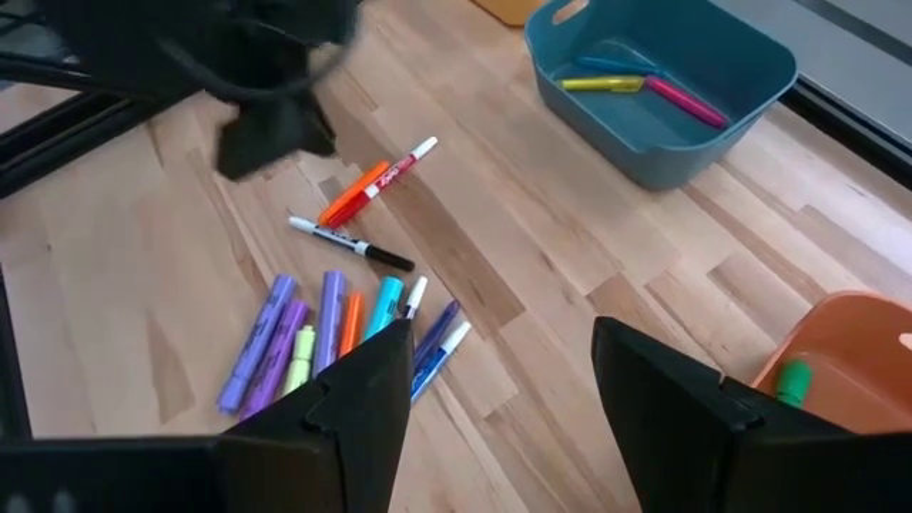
Tell me whether the jaws would still fall short of the orange marker @ (372, 175) once pushed 0.7 metres along their axis.
A. No B. Yes
A

How deep is the purple marker @ (282, 285) relative to the fingertips, in the gripper's pointing direction?
A. 0.903 metres B. 1.631 metres C. 0.276 metres D. 0.499 metres
C

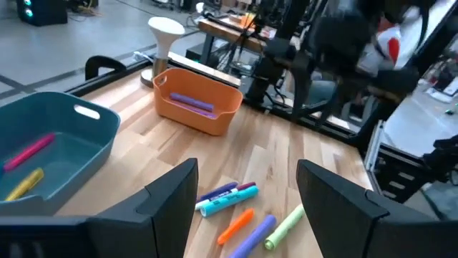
Tell me whether the jaws would still fall short of the teal marker @ (231, 199) once pushed 0.1 metres along their axis.
A. Yes B. No
A

How deep is the purple marker @ (256, 237) relative to the fingertips, in the gripper's pointing direction?
A. 0.180 metres B. 0.091 metres
A

